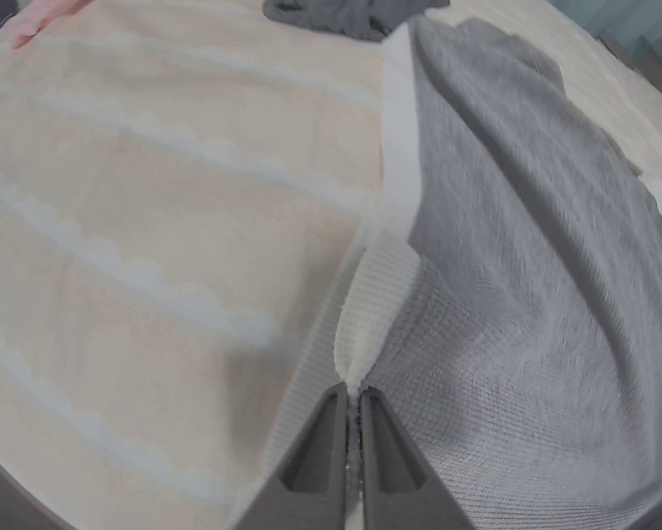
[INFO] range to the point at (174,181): 125 millimetres
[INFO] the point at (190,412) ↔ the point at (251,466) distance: 36 millimetres
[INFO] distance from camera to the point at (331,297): 122 millimetres
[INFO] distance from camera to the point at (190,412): 102 millimetres
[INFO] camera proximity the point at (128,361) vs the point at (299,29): The point at (128,361)
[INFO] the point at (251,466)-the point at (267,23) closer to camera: The point at (251,466)
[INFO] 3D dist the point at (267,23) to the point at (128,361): 257 millimetres
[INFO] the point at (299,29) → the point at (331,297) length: 215 millimetres
